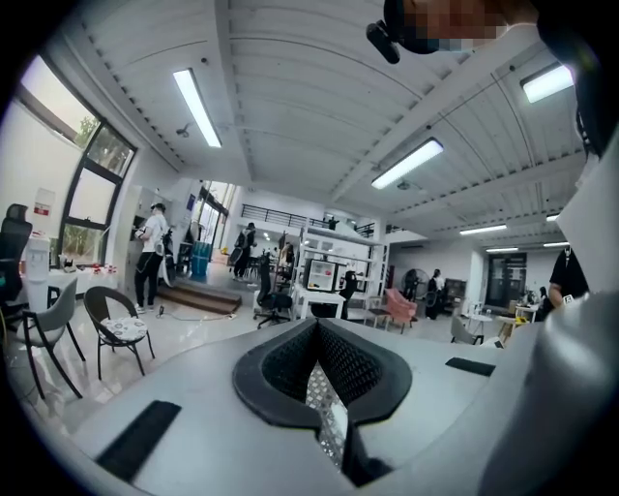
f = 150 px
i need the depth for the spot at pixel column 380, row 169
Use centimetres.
That's 214.1 centimetres.
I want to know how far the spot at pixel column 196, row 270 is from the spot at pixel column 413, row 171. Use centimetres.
Around 522.1 centimetres.
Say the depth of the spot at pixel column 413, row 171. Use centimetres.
The camera is 197.2 centimetres from the spot at pixel column 413, row 171.
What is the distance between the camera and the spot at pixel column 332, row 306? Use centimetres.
Roughly 212.2 centimetres.
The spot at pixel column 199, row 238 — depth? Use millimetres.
3920 millimetres.
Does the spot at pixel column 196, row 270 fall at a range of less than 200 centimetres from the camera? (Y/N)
N
